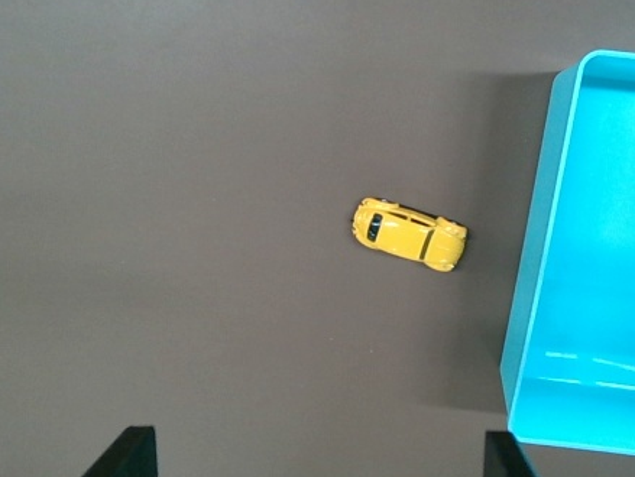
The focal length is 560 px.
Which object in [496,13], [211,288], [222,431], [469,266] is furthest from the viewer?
[222,431]

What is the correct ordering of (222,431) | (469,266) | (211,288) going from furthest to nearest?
(222,431) → (211,288) → (469,266)

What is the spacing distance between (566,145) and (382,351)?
28.8 centimetres

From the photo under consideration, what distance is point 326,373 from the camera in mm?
579

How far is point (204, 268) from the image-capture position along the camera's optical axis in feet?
1.860

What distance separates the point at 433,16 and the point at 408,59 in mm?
42

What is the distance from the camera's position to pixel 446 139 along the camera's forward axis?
503 mm

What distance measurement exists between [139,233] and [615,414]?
48.6 centimetres

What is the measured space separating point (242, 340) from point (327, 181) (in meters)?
0.188

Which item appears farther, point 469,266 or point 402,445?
point 402,445

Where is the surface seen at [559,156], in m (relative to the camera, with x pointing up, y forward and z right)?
(0.056, 0.369, 0.165)

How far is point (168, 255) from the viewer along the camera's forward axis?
0.569 metres

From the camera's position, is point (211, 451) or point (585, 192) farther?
point (211, 451)

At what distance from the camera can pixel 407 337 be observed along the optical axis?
557mm

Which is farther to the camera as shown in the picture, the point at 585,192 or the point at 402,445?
the point at 402,445

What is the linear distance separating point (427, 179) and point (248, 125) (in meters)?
0.174

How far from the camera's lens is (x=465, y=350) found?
552 millimetres

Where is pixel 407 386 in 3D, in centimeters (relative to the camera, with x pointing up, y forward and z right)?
(-15.2, 57.0, 9.3)

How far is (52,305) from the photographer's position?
1.971ft

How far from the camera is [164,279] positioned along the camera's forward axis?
57.6cm

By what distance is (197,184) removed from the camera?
1.792 feet

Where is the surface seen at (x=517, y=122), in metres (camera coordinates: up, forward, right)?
(0.105, 0.490, 0.179)

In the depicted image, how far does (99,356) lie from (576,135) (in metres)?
0.526
